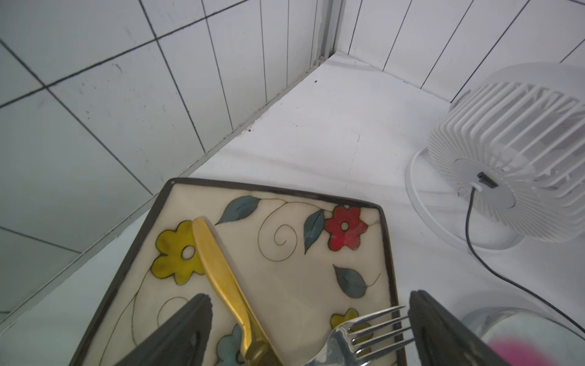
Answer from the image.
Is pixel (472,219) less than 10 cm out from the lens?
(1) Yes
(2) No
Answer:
(2)
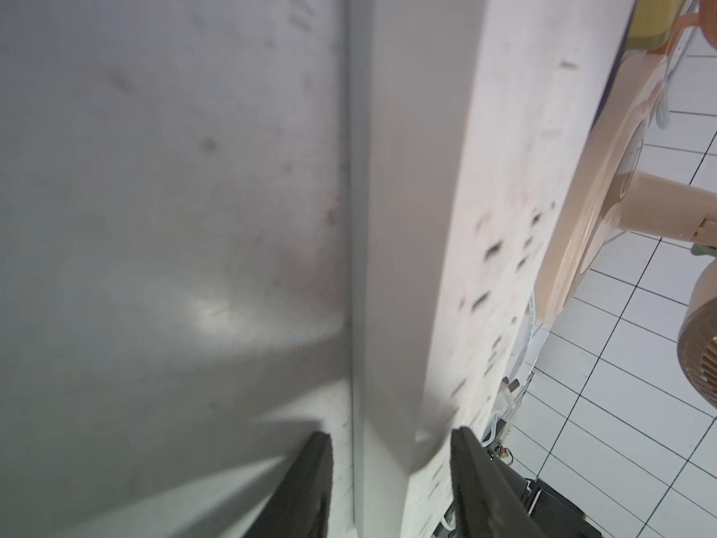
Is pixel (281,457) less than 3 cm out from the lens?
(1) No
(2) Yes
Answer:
(1)
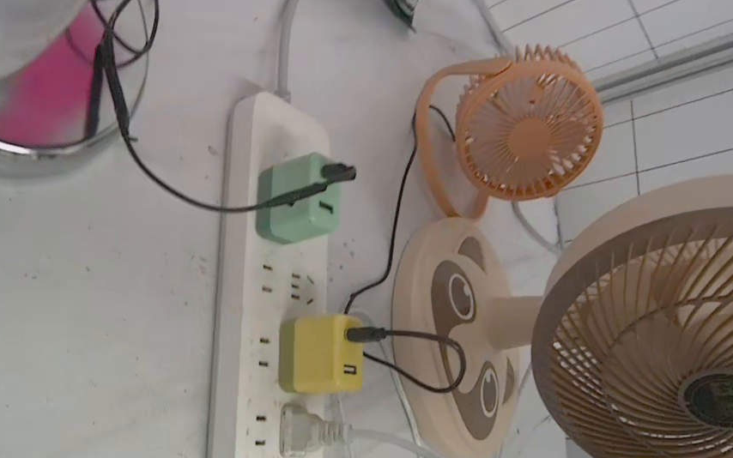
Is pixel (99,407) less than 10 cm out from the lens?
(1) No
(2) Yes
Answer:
(1)
